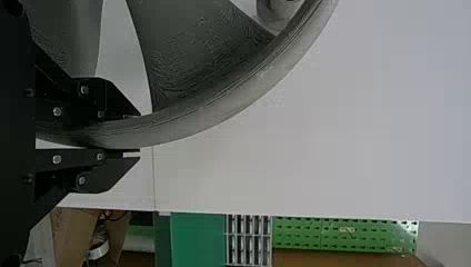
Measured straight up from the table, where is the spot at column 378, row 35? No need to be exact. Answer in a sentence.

It's 0.00m up.

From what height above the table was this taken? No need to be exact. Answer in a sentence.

It's 0.37m up.

